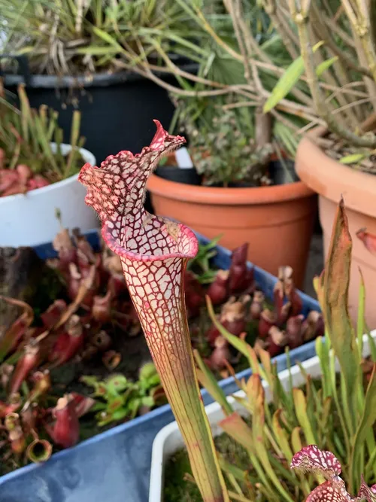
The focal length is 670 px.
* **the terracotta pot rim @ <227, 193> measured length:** 0.30 m
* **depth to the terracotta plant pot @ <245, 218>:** 1.24 m
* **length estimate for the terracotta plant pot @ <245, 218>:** 0.32 m
